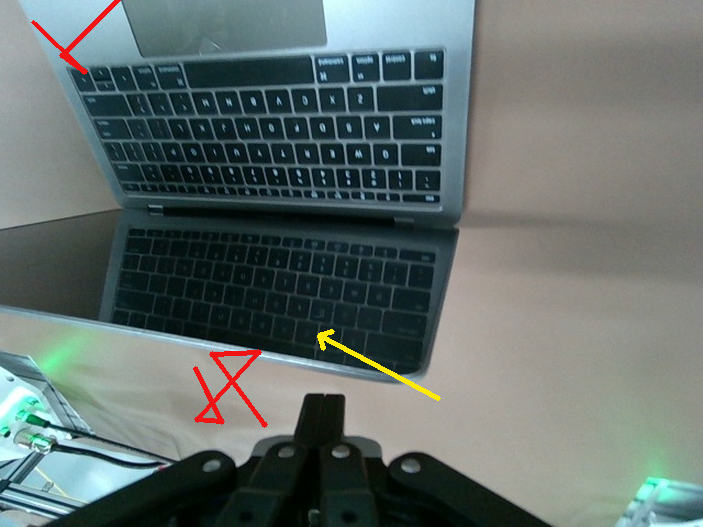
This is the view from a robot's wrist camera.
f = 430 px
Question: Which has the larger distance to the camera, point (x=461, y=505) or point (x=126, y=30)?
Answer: point (x=126, y=30)

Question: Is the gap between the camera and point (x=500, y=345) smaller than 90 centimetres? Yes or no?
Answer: yes

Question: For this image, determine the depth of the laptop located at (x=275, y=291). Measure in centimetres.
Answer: 26.9

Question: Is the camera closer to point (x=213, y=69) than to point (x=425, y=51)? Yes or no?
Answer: no

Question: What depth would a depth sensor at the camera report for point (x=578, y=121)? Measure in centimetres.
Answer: 25.0

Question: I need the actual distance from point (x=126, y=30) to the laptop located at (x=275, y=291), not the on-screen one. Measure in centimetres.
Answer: 20.0

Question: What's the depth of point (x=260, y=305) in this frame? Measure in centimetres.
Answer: 26.0

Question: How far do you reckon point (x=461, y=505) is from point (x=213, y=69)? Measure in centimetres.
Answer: 28.5

